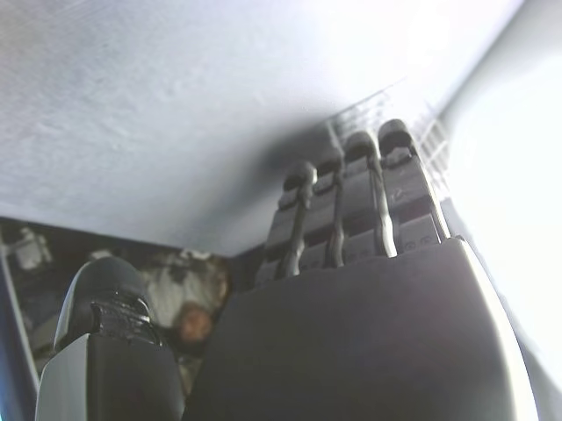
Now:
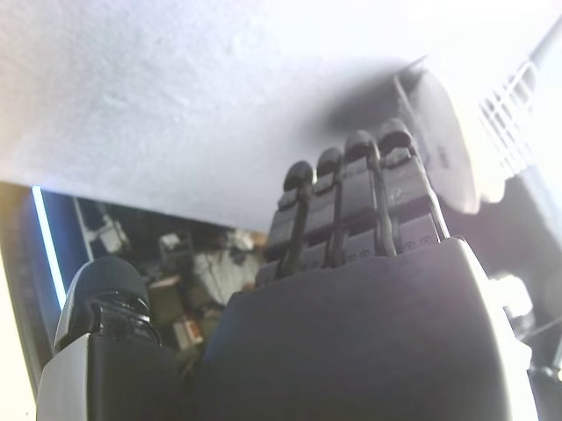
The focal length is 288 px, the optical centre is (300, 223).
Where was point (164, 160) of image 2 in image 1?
[99, 184]
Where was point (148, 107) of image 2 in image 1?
[85, 135]
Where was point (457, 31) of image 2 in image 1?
[378, 88]
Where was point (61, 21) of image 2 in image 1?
out of view
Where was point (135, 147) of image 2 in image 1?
[68, 171]
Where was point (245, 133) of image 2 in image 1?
[185, 161]
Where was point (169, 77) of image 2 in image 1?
[107, 111]
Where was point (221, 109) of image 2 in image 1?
[161, 140]
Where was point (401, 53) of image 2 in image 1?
[332, 103]
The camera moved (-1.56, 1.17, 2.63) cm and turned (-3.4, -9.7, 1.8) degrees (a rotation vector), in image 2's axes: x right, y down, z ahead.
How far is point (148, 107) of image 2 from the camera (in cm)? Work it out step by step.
Same point in image 1: (85, 135)
Lens distortion: small
Without the rotation = (85, 135) rotated by (3.4, 9.7, -1.8) degrees = (147, 132)
Disparity in y = 132 - 107 = 25 px
Pixels from centre = 132 - 223 = -91 px
Depth = (focal length * move down - pixels from centre * move ahead) / disparity = (288 * 1.17 - (-91) * 2.63) / 25 = (336.96 - (-239.33)) / 25 = 576.29 / 25 = 23.1 cm
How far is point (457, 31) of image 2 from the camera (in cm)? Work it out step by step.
Same point in image 1: (378, 88)
Lens distortion: small
Without the rotation = (378, 88) rotated by (3.4, 9.7, -1.8) degrees = (432, 54)
Disparity in x = 432 - 457 = -25 px
Pixels from centre = 432 - 300 = 132 px
Depth = (focal length * move right - pixels from centre * move ahead) / disparity = (288 * (-1.56) - 132 * 2.63) / (-25) = (-449.28 - 347.16) / (-25) = -796.44 / (-25) = 31.9 cm
